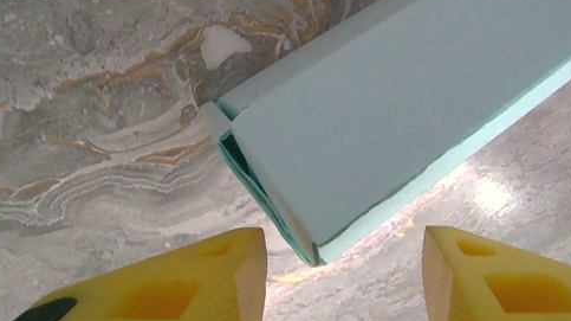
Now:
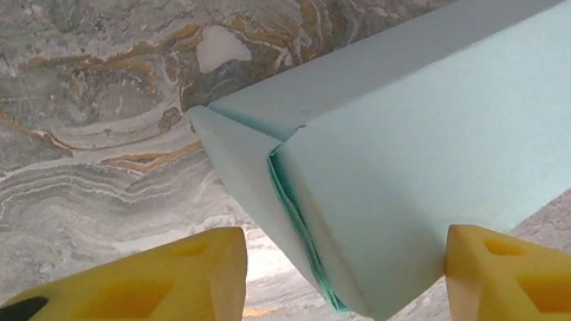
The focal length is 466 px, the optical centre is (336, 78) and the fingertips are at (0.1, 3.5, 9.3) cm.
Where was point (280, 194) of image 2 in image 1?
[240, 174]
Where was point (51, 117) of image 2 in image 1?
[87, 128]
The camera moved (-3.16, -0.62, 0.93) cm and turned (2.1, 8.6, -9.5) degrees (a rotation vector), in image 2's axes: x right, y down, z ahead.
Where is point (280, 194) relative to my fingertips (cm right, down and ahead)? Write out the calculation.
In image 1: (240, 174)
Lens distortion: small
Without the rotation = (240, 174) rotated by (-2.1, -8.6, 9.5) degrees = (146, 173)
Shift in x = 146 - 280 = -134 px
Pixels from centre = 146 - 336 = -190 px
Depth = (focal length * move right - pixels from centre * move ahead) / shift = (466 * (-3.16) - (-190) * 0.93) / (-134) = (-1472.56 - (-176.7)) / (-134) = -1295.86 / (-134) = 9.7 cm
Right of the camera = (x - centre x) * depth / focal length = (280 - 336) * 9.7 / 466 = -1.2 cm
Down from the camera = (y - centre y) * depth / focal length = (194 - 78) * 9.7 / 466 = 2.4 cm
From the fingertips = (right, down, depth) - fingertips = (-1.2, 2.4, 9.7) - (0.1, 3.5, 9.3) = (-1.3, -1.1, 0.4) cm
Between the fingers? maybe
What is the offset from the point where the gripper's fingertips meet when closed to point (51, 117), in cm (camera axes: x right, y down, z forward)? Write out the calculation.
In image 1: (87, 128)
Lens distortion: small
Without the rotation = (87, 128) rotated by (-2.1, -8.6, 9.5) degrees = (-19, 99)
Shift in x = -19 - 51 = -70 px
Pixels from centre = -19 - 336 = -355 px
Depth = (focal length * move right - pixels from centre * move ahead) / shift = (466 * (-3.16) - (-355) * 0.93) / (-70) = (-1472.56 - (-330.15)) / (-70) = -1142.41 / (-70) = 16.3 cm
Right of the camera = (x - centre x) * depth / focal length = (51 - 336) * 16.3 / 466 = -10.0 cm
Down from the camera = (y - centre y) * depth / focal length = (117 - 78) * 16.3 / 466 = 1.4 cm
From the fingertips = (right, down, depth) - fingertips = (-10.0, 1.4, 16.3) - (0.1, 3.5, 9.3) = (-10.1, -2.1, 7.0) cm
Between the fingers? no
